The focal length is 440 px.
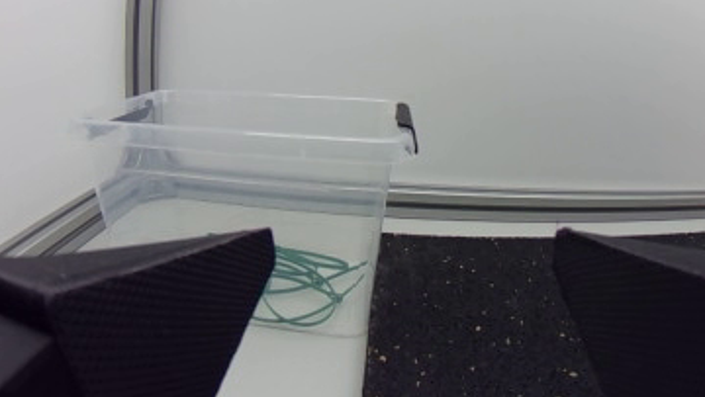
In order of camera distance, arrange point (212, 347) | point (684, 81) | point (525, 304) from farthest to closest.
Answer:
point (684, 81) > point (525, 304) > point (212, 347)

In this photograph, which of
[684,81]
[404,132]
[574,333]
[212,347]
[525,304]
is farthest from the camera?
[684,81]

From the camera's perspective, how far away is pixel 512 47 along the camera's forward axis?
1.851ft

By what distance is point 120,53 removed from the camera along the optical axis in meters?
0.561

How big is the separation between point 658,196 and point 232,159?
63.1 centimetres

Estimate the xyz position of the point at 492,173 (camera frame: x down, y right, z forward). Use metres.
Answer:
(-0.035, 0.205, 0.631)

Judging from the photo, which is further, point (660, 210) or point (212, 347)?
point (660, 210)

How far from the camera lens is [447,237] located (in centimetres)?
52.4

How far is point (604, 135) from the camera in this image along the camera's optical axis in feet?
1.947

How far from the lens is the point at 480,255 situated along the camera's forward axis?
18.90 inches

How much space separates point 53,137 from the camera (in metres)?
0.448

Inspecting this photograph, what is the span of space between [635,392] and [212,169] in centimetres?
29.2

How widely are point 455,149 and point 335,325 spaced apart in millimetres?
353

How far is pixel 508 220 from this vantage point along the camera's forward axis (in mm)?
598

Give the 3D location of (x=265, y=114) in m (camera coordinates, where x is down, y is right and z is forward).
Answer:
(-0.087, -0.093, 0.459)

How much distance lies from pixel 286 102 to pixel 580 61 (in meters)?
0.423

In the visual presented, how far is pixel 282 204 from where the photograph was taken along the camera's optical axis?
1.045ft

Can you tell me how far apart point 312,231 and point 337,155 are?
2.75 inches

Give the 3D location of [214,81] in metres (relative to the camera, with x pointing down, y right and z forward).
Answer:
(-0.167, -0.209, 0.624)

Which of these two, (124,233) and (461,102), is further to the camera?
(461,102)

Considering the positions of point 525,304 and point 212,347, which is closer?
point 212,347

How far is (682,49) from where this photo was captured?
0.529 m

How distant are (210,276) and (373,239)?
0.807ft
